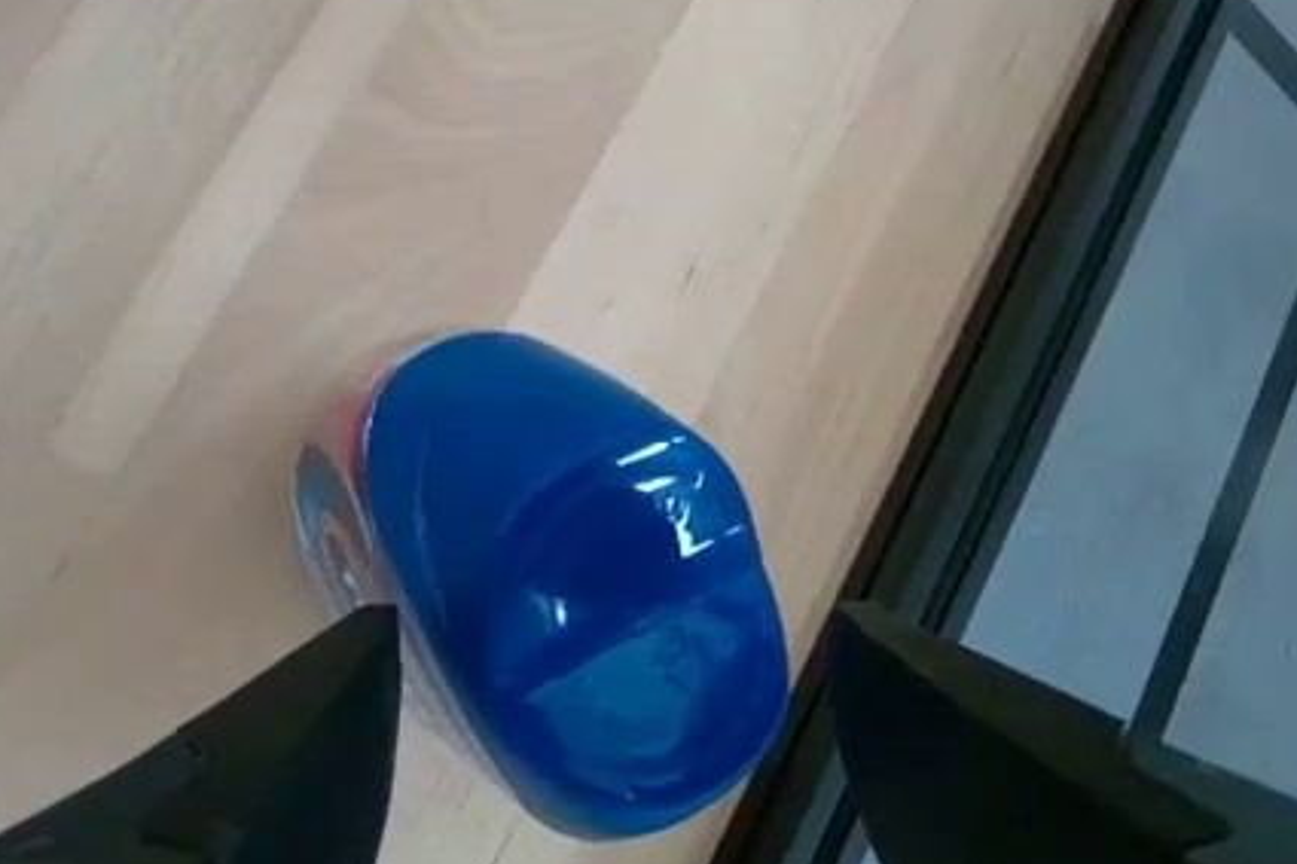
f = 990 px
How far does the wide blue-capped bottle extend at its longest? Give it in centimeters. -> 6.6
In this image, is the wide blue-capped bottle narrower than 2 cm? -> nope
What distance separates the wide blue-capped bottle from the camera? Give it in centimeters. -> 11.1
